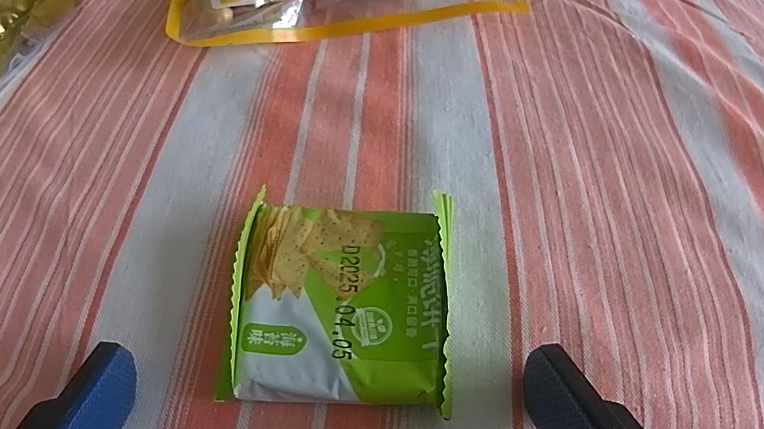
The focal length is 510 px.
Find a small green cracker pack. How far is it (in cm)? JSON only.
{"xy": [344, 307], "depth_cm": 11.6}
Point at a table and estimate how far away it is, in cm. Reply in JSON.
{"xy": [618, 127], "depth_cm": 17.1}
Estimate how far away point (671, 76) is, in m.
0.192
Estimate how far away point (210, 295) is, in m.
0.132
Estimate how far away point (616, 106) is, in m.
0.179
